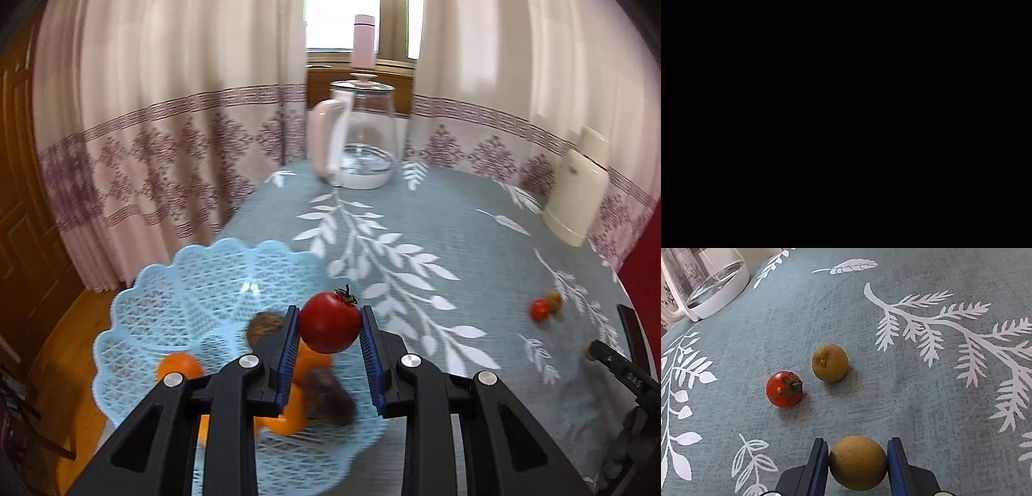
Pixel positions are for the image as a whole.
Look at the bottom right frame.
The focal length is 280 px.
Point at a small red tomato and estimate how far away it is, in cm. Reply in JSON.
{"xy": [783, 388], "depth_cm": 19.1}
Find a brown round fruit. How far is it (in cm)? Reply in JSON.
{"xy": [859, 461], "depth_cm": 11.3}
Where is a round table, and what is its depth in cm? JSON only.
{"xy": [950, 356], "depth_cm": 17.5}
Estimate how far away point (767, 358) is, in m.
0.262
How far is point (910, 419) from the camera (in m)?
0.156
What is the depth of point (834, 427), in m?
0.173
